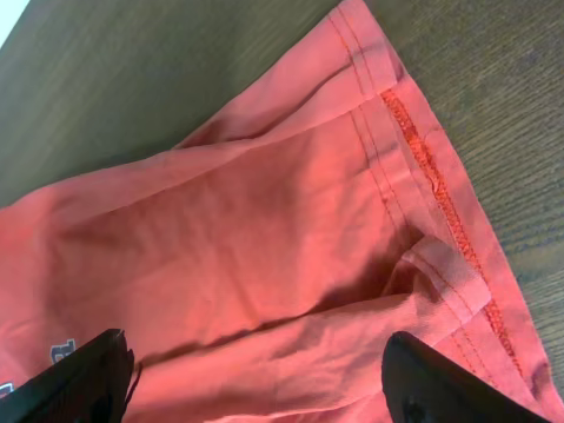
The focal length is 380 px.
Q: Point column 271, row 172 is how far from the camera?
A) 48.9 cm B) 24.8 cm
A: B
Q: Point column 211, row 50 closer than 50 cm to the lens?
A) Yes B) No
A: A
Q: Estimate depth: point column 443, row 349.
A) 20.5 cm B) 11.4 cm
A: A
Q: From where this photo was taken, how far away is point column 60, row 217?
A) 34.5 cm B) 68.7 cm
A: A
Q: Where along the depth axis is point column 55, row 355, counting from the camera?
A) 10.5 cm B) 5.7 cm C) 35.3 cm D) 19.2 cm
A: C
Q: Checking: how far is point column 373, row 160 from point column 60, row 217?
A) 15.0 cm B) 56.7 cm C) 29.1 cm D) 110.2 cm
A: C
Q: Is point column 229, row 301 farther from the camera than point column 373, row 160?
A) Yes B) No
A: A
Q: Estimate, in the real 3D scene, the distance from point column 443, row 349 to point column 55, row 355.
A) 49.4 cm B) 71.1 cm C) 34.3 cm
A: C
